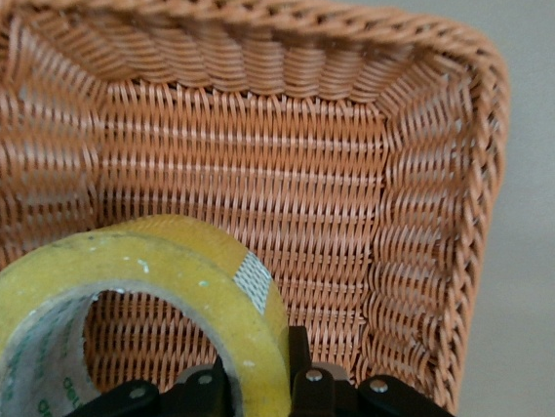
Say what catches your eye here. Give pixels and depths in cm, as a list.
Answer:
- tape (164, 278): 11.3 cm
- basket (299, 170): 21.9 cm

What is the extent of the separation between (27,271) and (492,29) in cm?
26.3

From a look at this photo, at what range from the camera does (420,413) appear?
3.78 inches

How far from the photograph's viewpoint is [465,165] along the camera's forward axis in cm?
17.5

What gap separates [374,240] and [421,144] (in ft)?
0.204

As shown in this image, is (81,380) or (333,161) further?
(333,161)

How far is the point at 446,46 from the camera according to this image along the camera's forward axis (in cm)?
16.5

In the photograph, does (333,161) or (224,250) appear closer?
(224,250)

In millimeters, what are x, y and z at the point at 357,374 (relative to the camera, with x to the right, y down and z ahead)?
(49, 102, 230)

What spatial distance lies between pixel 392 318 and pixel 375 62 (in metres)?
0.137

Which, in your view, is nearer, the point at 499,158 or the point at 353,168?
the point at 499,158

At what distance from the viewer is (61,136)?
0.651 ft

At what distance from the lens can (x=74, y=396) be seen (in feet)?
0.505

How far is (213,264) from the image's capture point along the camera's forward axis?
0.115 m

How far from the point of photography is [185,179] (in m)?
0.219

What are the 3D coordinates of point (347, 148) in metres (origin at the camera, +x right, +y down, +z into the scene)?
(0.041, -0.035, 0.218)

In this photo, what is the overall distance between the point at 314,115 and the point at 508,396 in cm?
23.0

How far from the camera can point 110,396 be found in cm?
10.9
